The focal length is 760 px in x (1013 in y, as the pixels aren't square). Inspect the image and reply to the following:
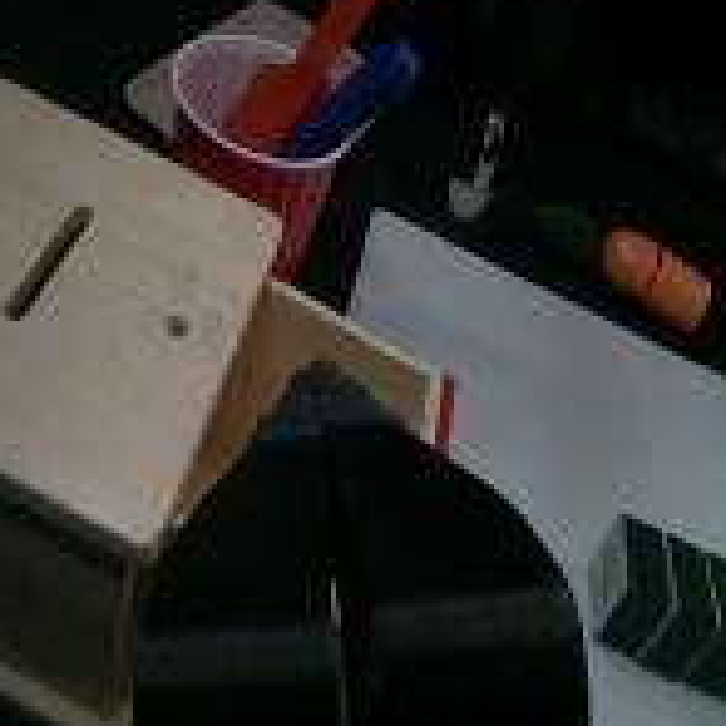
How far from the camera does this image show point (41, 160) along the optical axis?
0.28m

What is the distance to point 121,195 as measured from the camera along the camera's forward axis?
0.917 feet

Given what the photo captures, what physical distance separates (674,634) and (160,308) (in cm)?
23.9

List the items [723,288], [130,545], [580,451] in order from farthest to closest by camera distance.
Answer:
[723,288] > [580,451] > [130,545]

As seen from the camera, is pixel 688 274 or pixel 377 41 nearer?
pixel 688 274

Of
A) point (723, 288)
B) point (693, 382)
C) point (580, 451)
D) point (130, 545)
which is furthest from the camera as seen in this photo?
point (723, 288)

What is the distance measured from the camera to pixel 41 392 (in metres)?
0.22

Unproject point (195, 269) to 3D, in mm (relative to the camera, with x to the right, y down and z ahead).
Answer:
(-60, -25, 266)

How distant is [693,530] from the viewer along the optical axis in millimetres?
418

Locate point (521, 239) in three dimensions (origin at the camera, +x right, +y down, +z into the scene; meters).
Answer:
(0.111, -0.066, 0.544)

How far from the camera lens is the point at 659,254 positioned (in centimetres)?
51.9

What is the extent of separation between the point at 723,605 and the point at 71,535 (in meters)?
0.27

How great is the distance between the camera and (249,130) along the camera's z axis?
14.80 inches

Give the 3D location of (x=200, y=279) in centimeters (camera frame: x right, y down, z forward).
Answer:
(-5.8, -2.2, 26.5)

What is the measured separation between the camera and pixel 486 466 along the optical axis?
401 millimetres

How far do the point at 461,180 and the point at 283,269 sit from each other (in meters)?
0.20

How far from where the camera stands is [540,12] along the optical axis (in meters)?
0.64

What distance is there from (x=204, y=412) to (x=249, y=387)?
0.290 feet

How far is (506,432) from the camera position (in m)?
0.42

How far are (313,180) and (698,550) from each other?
0.21 m

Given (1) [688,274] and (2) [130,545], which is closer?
(2) [130,545]

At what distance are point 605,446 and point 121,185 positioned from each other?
0.29 m

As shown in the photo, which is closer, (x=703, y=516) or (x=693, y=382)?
(x=703, y=516)
